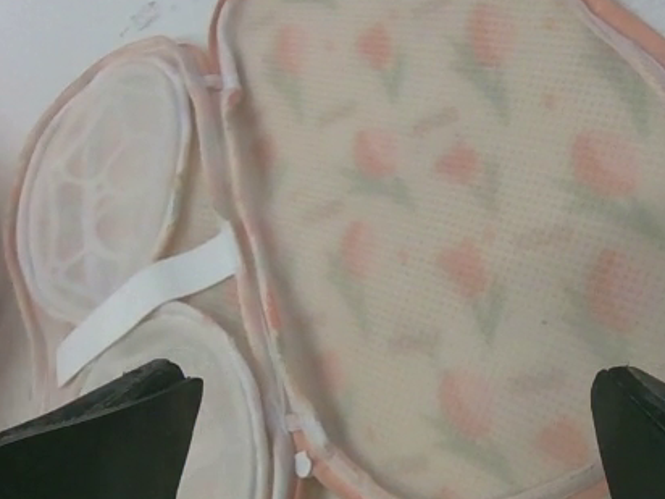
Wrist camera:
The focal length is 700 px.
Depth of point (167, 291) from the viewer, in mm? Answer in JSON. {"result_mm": 337}
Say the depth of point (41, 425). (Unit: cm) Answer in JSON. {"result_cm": 10.4}
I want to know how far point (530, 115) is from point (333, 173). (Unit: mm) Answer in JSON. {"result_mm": 96}
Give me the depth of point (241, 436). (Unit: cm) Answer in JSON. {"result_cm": 29.4}
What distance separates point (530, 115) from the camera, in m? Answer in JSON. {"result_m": 0.265}
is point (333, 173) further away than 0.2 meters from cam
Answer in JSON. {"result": true}
